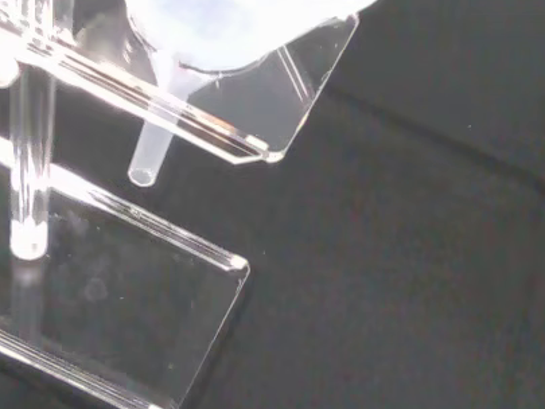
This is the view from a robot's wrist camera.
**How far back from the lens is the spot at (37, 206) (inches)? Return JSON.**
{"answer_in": 14.6}

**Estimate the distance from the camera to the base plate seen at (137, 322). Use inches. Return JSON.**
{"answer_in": 15.8}

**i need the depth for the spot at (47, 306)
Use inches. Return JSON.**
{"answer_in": 15.5}

